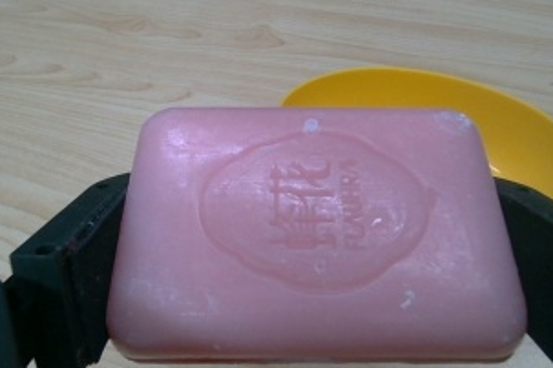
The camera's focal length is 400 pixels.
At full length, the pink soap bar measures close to 7 cm.
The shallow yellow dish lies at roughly 17 cm from the camera.
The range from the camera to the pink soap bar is 7 cm.
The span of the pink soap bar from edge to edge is 5 cm.
